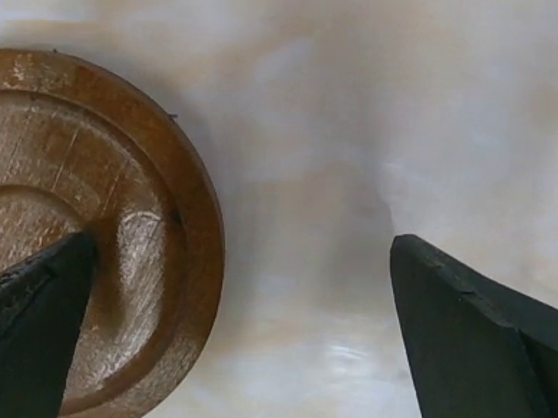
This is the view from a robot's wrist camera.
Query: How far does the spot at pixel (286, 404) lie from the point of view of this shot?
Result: Approximately 17 centimeters.
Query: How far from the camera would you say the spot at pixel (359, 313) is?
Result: Estimated at 16 centimeters.
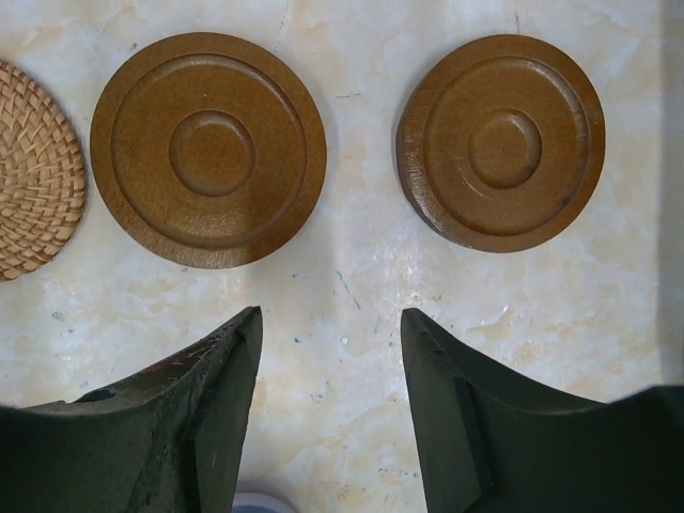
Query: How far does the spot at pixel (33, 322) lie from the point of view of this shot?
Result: Approximately 21 centimeters.
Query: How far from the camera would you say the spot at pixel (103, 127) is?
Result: Estimated at 19 centimeters.
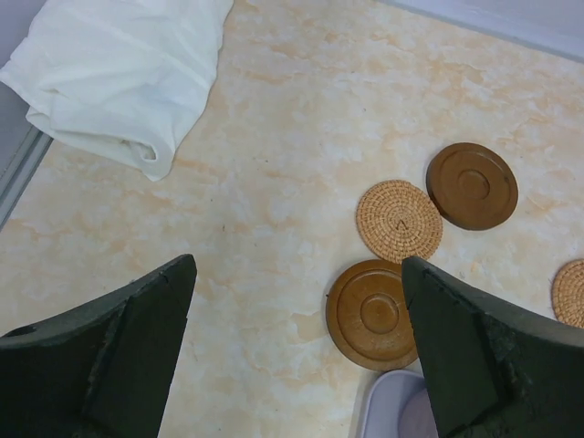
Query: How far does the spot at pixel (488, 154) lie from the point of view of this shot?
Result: Approximately 43 centimeters.
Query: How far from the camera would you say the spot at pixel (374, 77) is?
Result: Estimated at 46 centimeters.
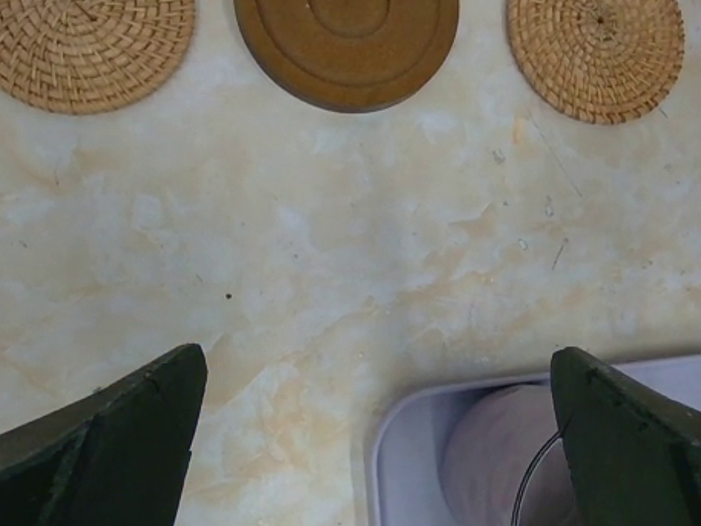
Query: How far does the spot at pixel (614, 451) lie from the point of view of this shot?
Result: Approximately 11 centimeters.
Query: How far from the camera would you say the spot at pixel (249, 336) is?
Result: Estimated at 28 centimeters.
